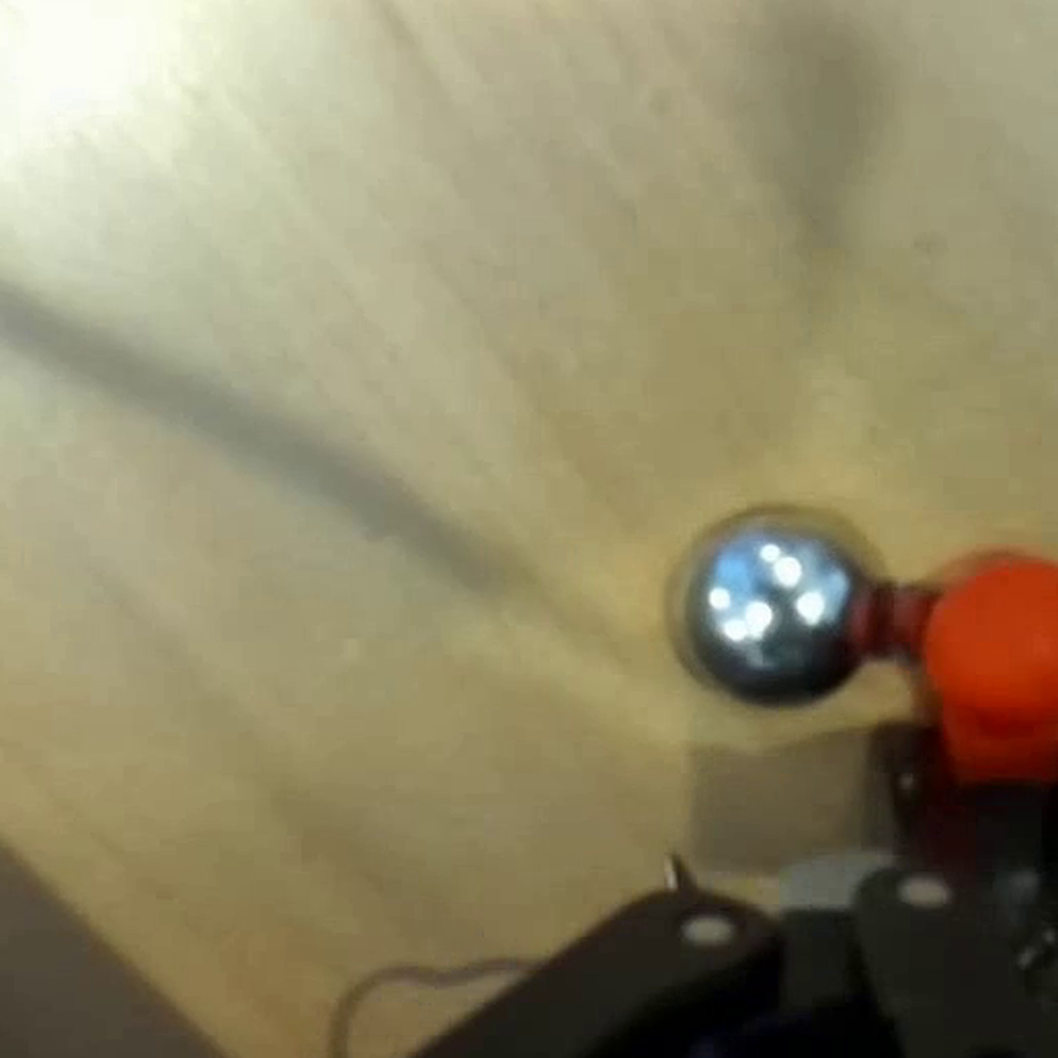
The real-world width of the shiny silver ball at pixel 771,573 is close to 2.0 cm.
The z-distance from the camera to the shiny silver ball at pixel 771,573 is 15.7 cm.
